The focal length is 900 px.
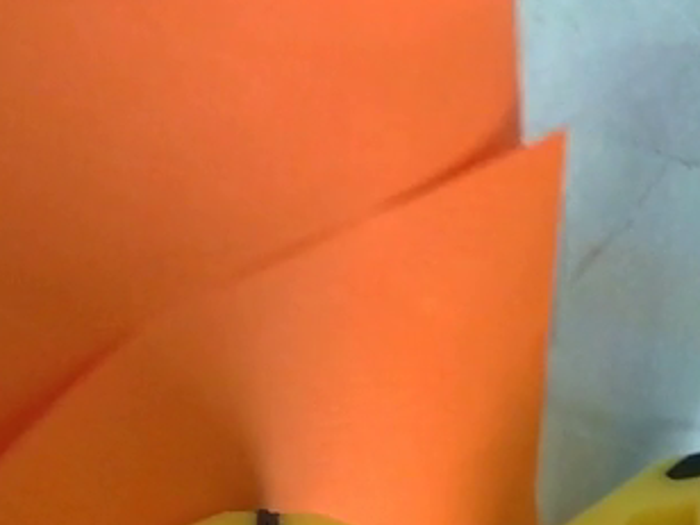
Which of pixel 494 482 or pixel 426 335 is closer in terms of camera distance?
pixel 426 335

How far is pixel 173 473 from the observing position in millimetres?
84

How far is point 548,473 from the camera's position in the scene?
14.1 centimetres

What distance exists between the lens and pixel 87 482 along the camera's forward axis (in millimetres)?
77

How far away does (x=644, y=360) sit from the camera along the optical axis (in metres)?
0.15

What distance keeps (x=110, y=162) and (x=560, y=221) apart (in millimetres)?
70

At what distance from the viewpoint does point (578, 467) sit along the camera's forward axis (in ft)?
0.48

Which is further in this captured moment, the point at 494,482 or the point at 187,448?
the point at 494,482

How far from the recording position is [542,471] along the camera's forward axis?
0.456ft

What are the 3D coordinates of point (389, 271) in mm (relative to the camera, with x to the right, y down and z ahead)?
(4, 1, 98)

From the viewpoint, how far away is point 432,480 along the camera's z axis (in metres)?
0.12

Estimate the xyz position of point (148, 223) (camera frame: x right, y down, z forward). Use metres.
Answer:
(-0.017, -0.003, 0.074)

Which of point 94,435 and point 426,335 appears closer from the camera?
point 94,435

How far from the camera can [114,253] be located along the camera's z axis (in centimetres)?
7.3

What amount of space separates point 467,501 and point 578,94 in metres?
0.06

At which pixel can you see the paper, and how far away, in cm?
(3, 19), 6.0 cm

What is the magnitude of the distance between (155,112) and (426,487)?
64mm
